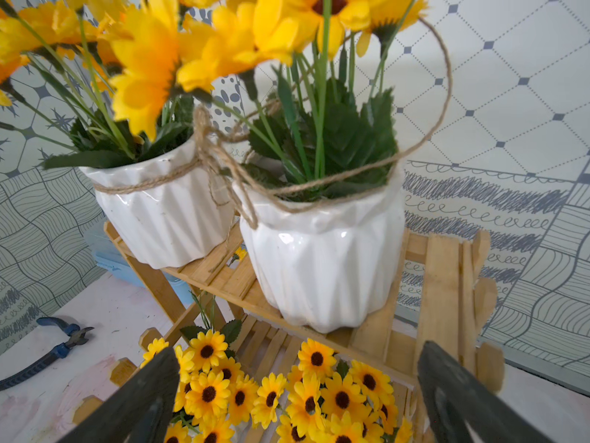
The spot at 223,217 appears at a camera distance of 8 inches.
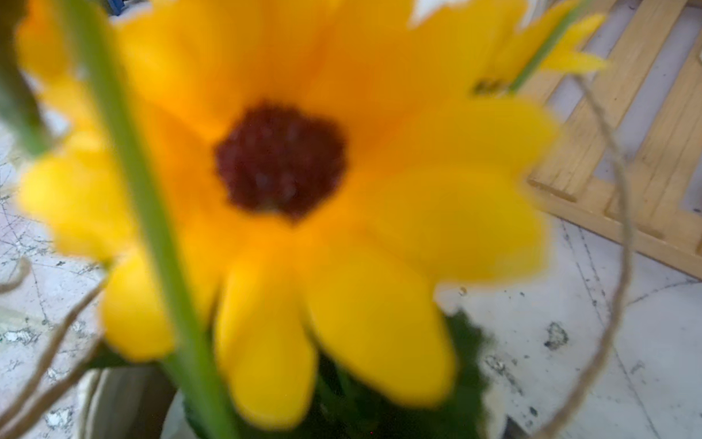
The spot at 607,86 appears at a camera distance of 9 inches.
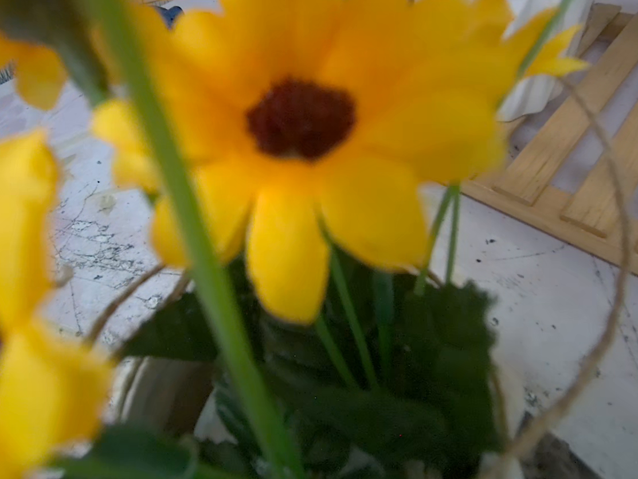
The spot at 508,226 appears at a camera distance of 8 inches.
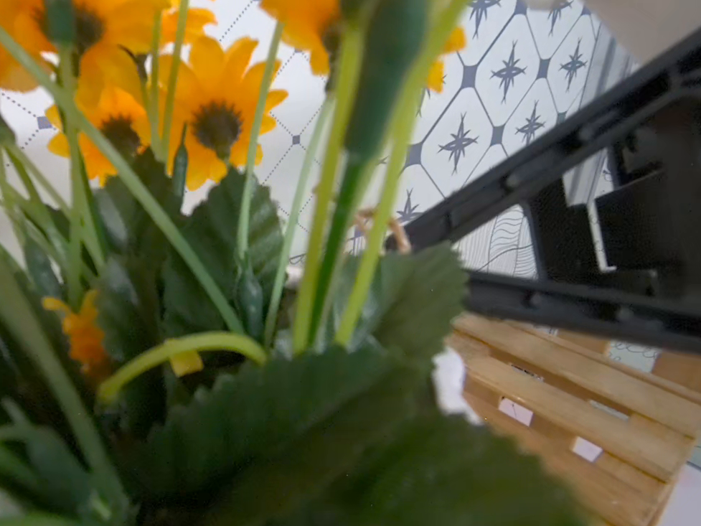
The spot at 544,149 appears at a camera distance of 5 inches.
